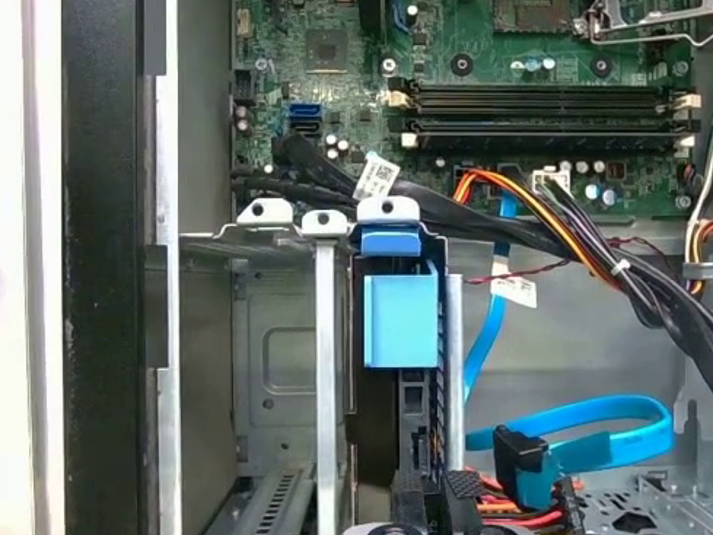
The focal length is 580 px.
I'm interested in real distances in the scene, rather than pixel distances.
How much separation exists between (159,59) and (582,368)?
265 mm

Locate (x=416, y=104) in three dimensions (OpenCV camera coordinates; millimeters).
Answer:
(30, -82, 292)

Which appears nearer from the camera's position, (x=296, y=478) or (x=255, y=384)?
(x=296, y=478)

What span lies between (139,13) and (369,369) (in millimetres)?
111

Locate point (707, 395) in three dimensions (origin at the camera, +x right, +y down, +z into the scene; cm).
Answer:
(16.2, 5.9, 25.4)

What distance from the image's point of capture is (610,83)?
0.30 meters

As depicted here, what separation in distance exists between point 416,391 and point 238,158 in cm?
17.7

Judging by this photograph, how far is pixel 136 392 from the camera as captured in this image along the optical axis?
148 mm

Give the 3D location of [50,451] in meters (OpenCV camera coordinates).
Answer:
(-0.168, 0.101, 0.326)

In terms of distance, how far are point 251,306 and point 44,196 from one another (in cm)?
13.1

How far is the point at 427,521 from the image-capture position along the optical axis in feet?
0.48

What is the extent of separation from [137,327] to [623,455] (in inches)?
5.53

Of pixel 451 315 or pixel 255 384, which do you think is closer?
pixel 451 315

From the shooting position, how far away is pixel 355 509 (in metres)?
0.17

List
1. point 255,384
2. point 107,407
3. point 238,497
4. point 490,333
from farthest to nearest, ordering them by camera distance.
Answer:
point 255,384, point 238,497, point 490,333, point 107,407

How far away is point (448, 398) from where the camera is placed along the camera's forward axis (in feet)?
0.56

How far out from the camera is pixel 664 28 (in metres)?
0.29

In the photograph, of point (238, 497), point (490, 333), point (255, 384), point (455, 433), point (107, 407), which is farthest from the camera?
point (255, 384)

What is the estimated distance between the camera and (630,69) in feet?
0.98

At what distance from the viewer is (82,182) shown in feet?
0.49

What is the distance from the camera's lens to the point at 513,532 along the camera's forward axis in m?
0.11

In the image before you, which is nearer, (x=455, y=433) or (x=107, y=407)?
(x=107, y=407)

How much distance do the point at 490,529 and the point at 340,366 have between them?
6.6cm
